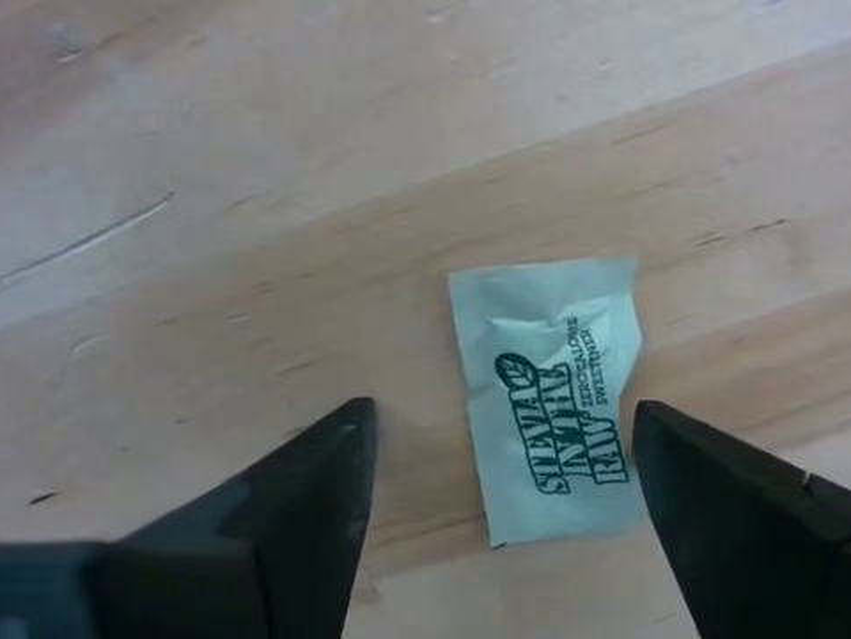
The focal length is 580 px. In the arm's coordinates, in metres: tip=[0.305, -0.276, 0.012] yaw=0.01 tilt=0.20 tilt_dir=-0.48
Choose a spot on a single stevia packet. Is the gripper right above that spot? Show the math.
Single stevia packet: pixel (554, 398)
Going straight down, the gripper lands at: (507, 422)
Error right in the picture ≈ 0.008 m
Error up in the picture ≈ 0.006 m
Picture right, in the arm's axes = (cos(yaw), sin(yaw)) = (cos(0.01), sin(0.01)) = (1.000, 0.010)
Picture up, in the arm's axes = (-sin(yaw), cos(yaw)) = (-0.010, 1.000)
Move = error right × picture right + error up × picture up = 0.008 × (1.000, 0.010) + 0.006 × (-0.010, 1.000) = (0.008, 0.006) m
Goal = tip + move = (0.305, -0.276) + (0.008, 0.006) = (0.313, -0.270) m
Length of the move = √(0.008² + 0.006²) = 0.010 m
Lined up (within 0.02 m)? 0.010 < 0.02, so yes
